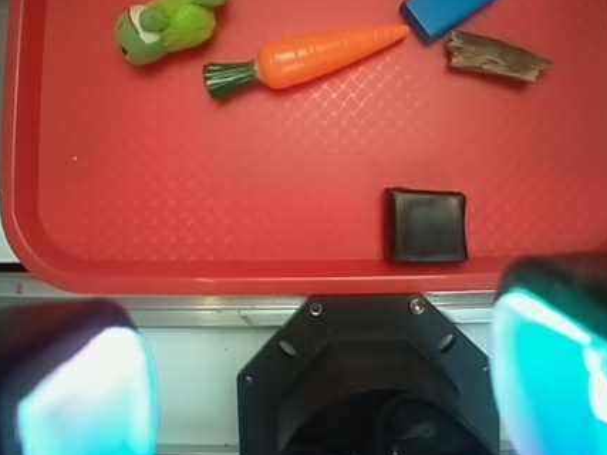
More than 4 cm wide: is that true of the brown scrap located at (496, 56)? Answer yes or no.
No
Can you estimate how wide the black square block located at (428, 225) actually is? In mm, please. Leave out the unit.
44
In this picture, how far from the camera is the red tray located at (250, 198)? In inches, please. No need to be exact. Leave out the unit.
11
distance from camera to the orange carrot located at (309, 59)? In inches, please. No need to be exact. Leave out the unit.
11
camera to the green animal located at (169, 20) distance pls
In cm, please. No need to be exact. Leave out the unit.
26
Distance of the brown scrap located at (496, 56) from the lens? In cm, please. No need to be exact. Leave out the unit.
28
